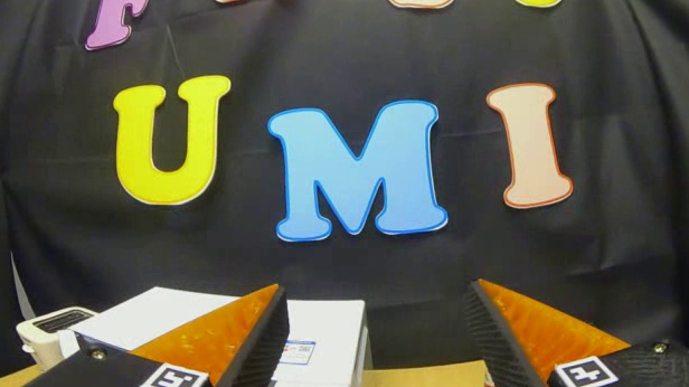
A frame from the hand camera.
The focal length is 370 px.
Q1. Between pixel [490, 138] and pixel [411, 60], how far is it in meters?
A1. 0.256

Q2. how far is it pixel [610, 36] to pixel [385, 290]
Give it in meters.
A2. 0.877

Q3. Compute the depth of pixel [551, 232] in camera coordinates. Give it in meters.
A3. 0.686

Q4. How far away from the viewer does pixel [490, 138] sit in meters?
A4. 0.708

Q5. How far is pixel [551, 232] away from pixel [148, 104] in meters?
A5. 0.963

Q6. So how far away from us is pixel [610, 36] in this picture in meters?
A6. 0.630

